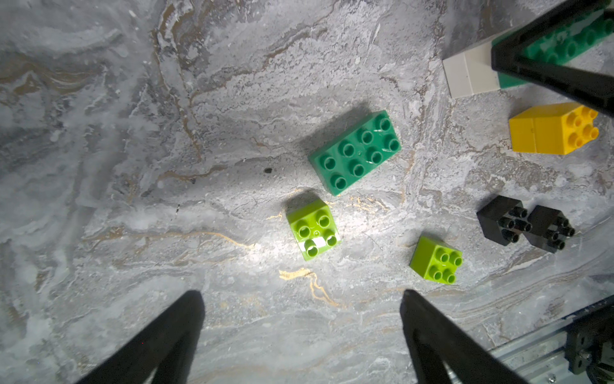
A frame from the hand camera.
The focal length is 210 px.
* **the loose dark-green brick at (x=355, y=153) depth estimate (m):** 0.148
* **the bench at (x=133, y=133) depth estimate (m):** 0.138
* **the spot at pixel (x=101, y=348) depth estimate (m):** 0.157
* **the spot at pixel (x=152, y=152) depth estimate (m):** 0.142
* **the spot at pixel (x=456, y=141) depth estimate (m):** 0.192
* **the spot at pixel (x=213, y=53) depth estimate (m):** 0.140
